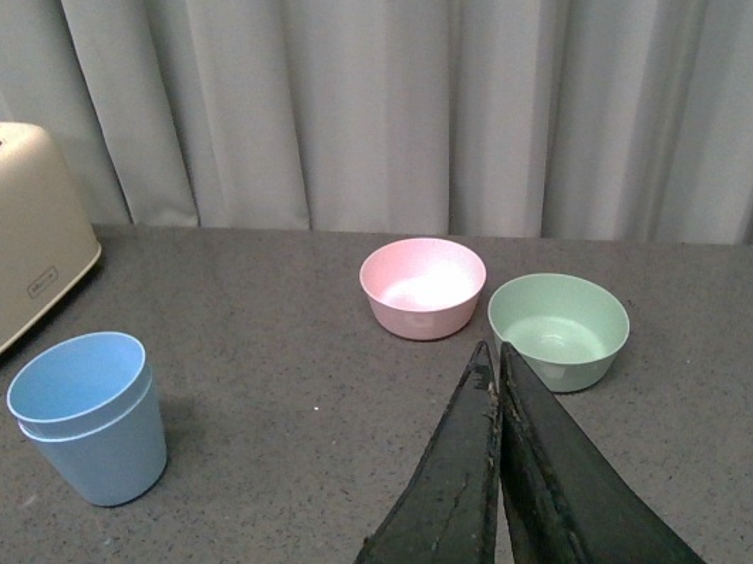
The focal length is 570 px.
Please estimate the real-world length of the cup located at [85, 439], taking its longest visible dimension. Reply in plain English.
Judging from the image, the cup located at [85, 439] is about 11.5 centimeters long.

